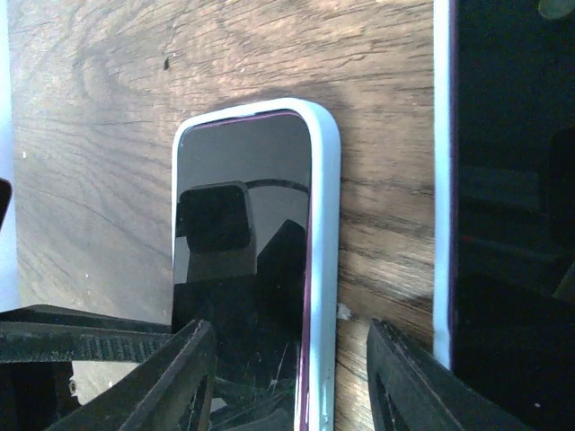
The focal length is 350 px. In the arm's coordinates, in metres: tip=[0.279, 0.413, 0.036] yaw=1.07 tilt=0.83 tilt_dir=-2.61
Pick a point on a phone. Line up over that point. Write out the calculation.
Phone: pixel (256, 170)
Going straight down, the gripper lands at: (305, 336)
Offset right in the picture ≈ -0.020 m
Offset up in the picture ≈ 0.048 m
Picture right, in the arm's axes = (cos(yaw), sin(yaw)) = (cos(1.07), sin(1.07)) = (0.480, 0.877)
Picture up, in the arm's axes = (-sin(yaw), cos(yaw)) = (-0.877, 0.480)
Move = offset right · picture right + offset up · picture up = -0.020 · (0.480, 0.877) + 0.048 · (-0.877, 0.480) = (-0.052, 0.005) m
New position = tip + move = (0.279, 0.413) + (-0.052, 0.005) = (0.227, 0.418) m
Length of the move = √((-0.052)² + 0.005²) = 0.052 m
Lined up to begin with (within 0.02 m)? 0.052 ≥ 0.02, so no
